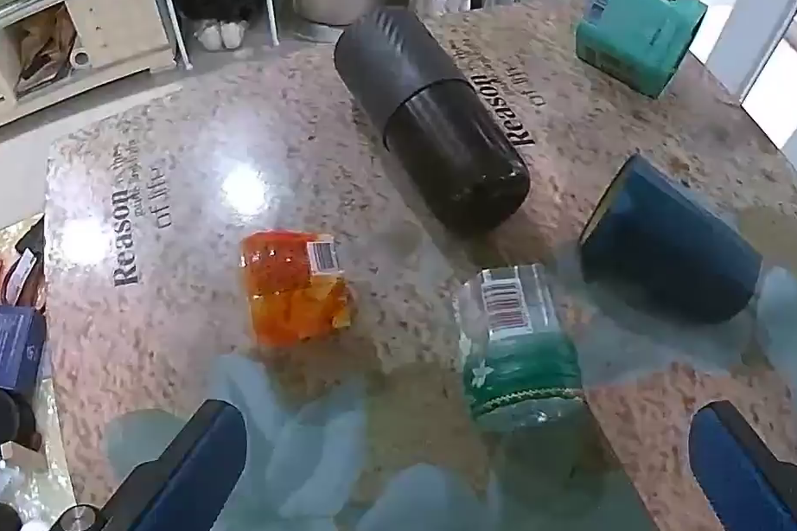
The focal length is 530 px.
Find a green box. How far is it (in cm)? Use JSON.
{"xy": [638, 28], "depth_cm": 40.9}
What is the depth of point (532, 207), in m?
0.388
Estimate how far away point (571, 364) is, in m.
0.271
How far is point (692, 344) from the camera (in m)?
0.346
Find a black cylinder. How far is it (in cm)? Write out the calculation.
Location: (417, 99)
Edge pixels: (389, 149), (473, 90)
Span in the image = √((473 - 389)² + (149 - 90)²) = 103 px
True span ≈ 6.9 cm
Depth = focal length · true span / span in the image = 530 · 6.9 / 103 = 35.5 cm
